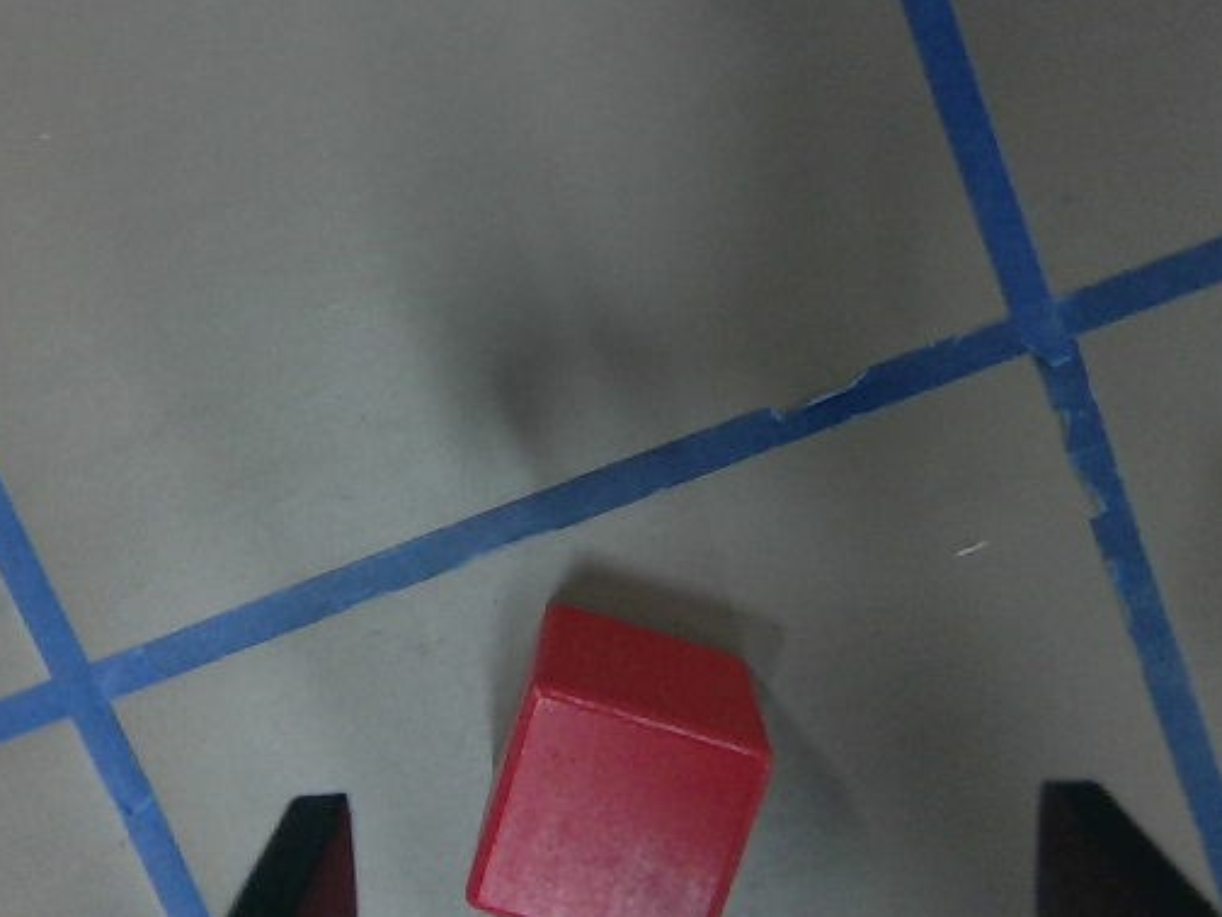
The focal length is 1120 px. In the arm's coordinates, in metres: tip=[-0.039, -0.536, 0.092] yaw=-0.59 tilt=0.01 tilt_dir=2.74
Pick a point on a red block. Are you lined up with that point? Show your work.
Red block: pixel (629, 792)
Where the gripper would land: (661, 607)
Offset right in the picture ≈ -0.007 m
Offset up in the picture ≈ -0.023 m
Picture right, in the arm's axes = (cos(yaw), sin(yaw)) = (cos(-0.59), sin(-0.59)) = (0.831, -0.556)
Picture up, in the arm's axes = (-sin(yaw), cos(yaw)) = (0.556, 0.831)
Move = offset right × picture right + offset up × picture up = -0.007 × (0.831, -0.556) + (-0.023) × (0.556, 0.831) = (-0.019, -0.015) m
Goal = tip + move = (-0.039, -0.536) + (-0.019, -0.015) = (-0.058, -0.551) m
Distance to move = √((-0.019)² + (-0.015)²) = 0.024 m
Lined up (within 0.02 m)? 0.024 ≥ 0.02, so no
